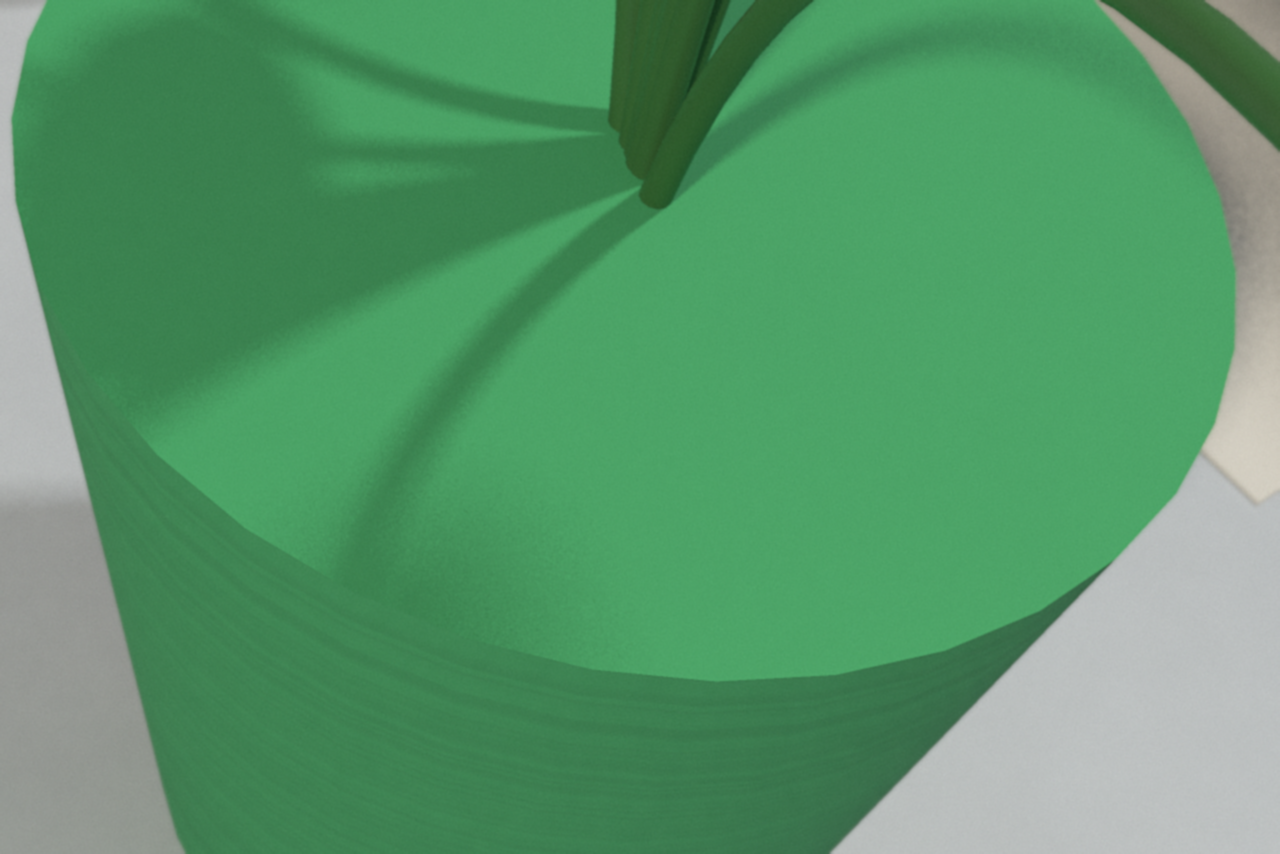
(1) please estimate depth for the spot at <90, 825>
Use cm.
Solution: 37.3 centimeters
(2) Any idea how far the spot at <956, 732> is from the spot at <756, 1>? Use cm.
Solution: 19.1 centimeters
(3) I'm wondering how far the spot at <90, 825> is from the spot at <670, 351>. Use cm.
Solution: 14.3 centimeters
(4) What's the depth to the spot at <756, 1>? Use cm.
Solution: 24.9 centimeters
(5) Is the spot at <670, 351> set back farther from the camera than the spot at <956, 732>? Return a boolean.
Solution: false
(6) How far does the camera sit from the spot at <239, 434>? Use cm.
Solution: 26.0 centimeters
(7) Estimate the camera's range to the spot at <1022, 305>. Use cm.
Solution: 29.3 centimeters
